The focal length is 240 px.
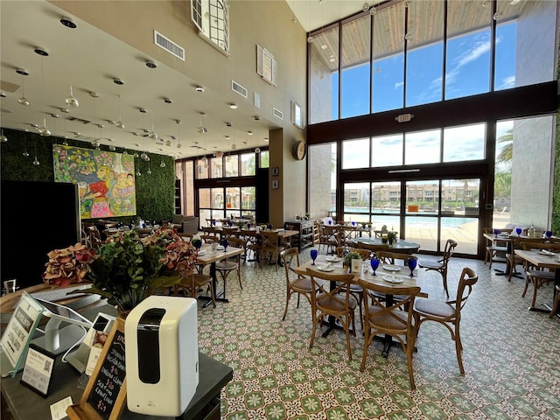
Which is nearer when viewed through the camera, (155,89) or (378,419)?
(378,419)

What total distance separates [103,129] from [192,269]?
8009mm

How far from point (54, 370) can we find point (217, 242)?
3267 millimetres

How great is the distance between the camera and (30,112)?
18.1 ft

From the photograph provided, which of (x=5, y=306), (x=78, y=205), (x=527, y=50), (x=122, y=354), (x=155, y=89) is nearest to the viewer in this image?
(x=122, y=354)

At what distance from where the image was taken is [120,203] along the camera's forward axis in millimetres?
9281

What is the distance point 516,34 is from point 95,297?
9.45 m

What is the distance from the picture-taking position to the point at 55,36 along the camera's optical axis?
2992 mm

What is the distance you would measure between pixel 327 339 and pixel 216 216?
32.5ft

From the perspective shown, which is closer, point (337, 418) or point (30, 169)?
point (337, 418)

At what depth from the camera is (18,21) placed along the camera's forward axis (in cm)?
273

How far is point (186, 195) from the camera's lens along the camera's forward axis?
1285cm

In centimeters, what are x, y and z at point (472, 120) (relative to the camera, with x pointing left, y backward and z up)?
(-481, -593, 225)

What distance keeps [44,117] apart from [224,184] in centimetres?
638

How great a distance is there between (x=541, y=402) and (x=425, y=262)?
2607 mm

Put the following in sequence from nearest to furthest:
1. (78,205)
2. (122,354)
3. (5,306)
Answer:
1. (122,354)
2. (5,306)
3. (78,205)

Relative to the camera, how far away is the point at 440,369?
227cm

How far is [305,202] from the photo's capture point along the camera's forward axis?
8180 millimetres

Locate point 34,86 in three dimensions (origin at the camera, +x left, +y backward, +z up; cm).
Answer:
(439, -423, 222)

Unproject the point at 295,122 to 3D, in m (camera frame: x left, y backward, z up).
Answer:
(-0.48, -7.35, 2.71)

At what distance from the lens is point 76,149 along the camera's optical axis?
8062 mm

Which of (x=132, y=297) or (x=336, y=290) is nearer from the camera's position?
(x=132, y=297)

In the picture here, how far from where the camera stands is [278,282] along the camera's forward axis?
4.56 metres
